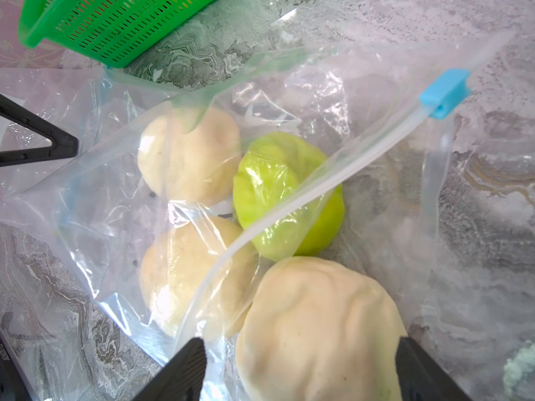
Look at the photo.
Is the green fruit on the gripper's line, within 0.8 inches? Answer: No.
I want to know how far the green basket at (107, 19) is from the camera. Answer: The depth at the green basket is 11.6 inches.
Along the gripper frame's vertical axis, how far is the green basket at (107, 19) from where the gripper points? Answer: For the arm to point straight at the green basket at (107, 19), its up/down shift in the gripper frame is 5.3 inches up.
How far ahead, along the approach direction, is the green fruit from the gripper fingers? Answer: Counting only the direction the gripper points, the green fruit is ahead of the jaw tips by 2.9 inches.
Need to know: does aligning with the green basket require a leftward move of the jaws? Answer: Yes.
